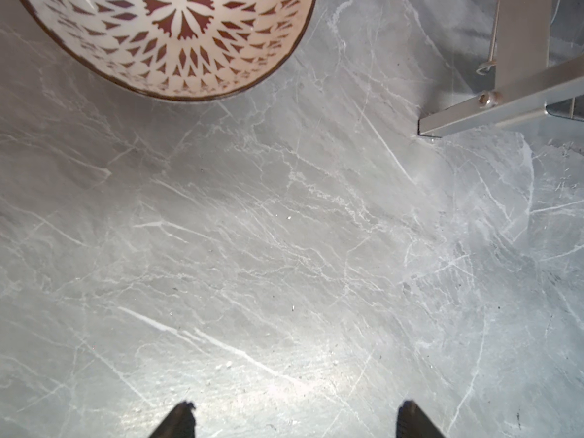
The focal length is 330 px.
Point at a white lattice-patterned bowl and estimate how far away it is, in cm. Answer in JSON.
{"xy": [164, 14], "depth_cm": 16.2}
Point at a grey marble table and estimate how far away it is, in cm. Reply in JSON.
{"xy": [296, 250], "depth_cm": 20.4}
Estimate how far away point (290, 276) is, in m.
0.204
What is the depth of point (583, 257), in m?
0.287
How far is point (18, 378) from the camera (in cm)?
16.3
